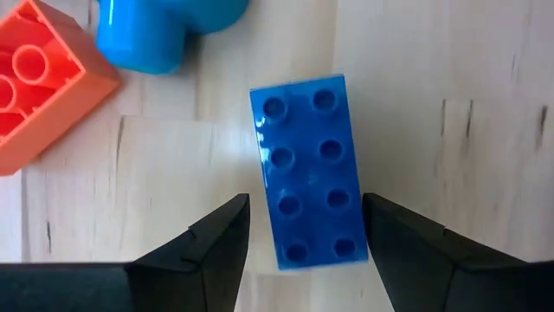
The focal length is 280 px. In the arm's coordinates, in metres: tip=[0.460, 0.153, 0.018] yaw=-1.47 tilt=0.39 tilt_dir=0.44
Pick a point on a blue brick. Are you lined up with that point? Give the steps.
Blue brick: at (309, 169)
Spot straight below the gripper: (305, 207)
Gap right in the image: about 0.002 m
Gap up in the image: about 0.015 m
Image right, in the arm's axes = (cos(yaw), sin(yaw)) = (cos(-1.47), sin(-1.47)) = (0.101, -0.995)
Image up, in the arm's axes = (-sin(yaw), cos(yaw)) = (0.995, 0.101)
Move = gap right * image right + gap up * image up = 0.002 * (0.101, -0.995) + 0.015 * (0.995, 0.101) = (0.015, 0.000) m
Goal = tip + move = (0.460, 0.153) + (0.015, 0.000) = (0.475, 0.153) m
Distance to move = sqrt(0.015^2 + 0.000^2) = 0.015 m
Lined up (within 0.02 m)? 0.015 < 0.02, so yes
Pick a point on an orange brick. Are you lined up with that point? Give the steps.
Orange brick: at (39, 82)
Spot straight below the gripper: (305, 207)
Gap right in the image: about -0.091 m
Gap up in the image: about 0.045 m
Image right, in the arm's axes = (cos(yaw), sin(yaw)) = (cos(-1.47), sin(-1.47)) = (0.101, -0.995)
Image up, in the arm's axes = (-sin(yaw), cos(yaw)) = (0.995, 0.101)
Move = gap right * image right + gap up * image up = -0.091 * (0.101, -0.995) + 0.045 * (0.995, 0.101) = (0.036, 0.095) m
Goal = tip + move = (0.460, 0.153) + (0.036, 0.095) = (0.496, 0.248) m
Distance to move = sqrt(0.036^2 + 0.095^2) = 0.102 m
Lined up (within 0.02 m)? 0.102 >= 0.02, so no
